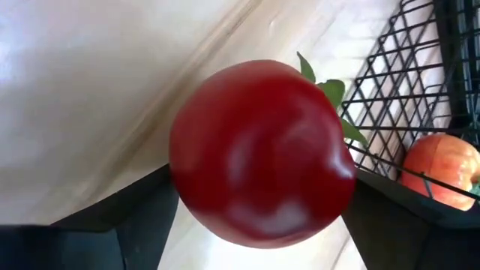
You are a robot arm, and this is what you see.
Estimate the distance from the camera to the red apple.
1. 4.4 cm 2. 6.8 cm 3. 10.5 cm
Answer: 2.
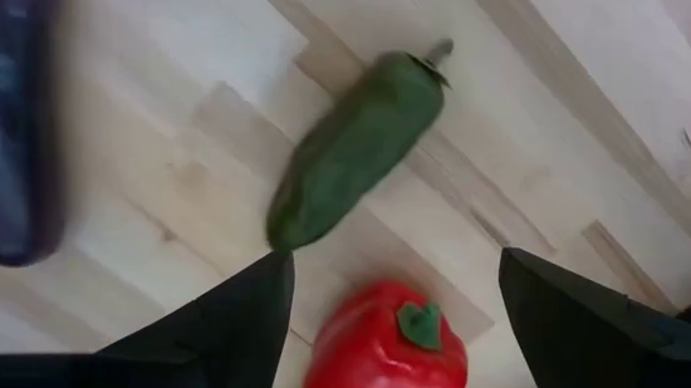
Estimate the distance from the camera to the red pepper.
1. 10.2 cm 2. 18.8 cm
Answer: 2.
